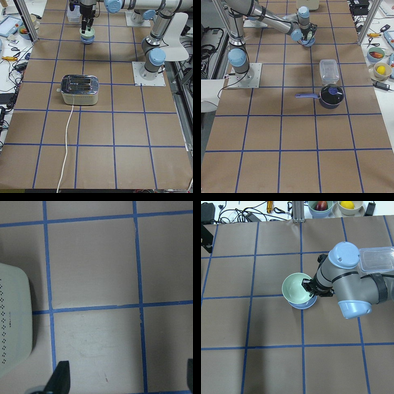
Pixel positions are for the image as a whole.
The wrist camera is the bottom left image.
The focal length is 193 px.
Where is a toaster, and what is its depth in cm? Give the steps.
Location: (7, 327)
Endpoints: (5, 264), (5, 373)
Apparent size = 373 - 264 = 109 px
Physical size ≈ 22.8 cm
Depth = focal length × physical size / apparent size = 193 × 22.8 / 109 = 40.4 cm
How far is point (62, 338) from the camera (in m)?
0.519
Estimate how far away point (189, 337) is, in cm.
51.3
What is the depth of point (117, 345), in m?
0.516
